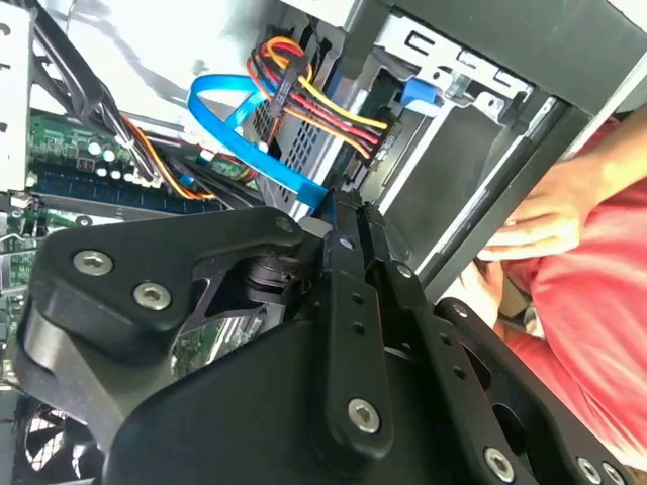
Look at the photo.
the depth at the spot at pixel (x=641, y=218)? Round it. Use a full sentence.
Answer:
The range from the camera to the spot at pixel (x=641, y=218) is 0.58 meters.
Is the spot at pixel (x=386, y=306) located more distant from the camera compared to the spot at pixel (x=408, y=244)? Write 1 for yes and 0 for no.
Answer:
0
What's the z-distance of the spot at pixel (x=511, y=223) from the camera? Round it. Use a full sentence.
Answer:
The camera sees the spot at pixel (x=511, y=223) at a depth of 0.43 meters.
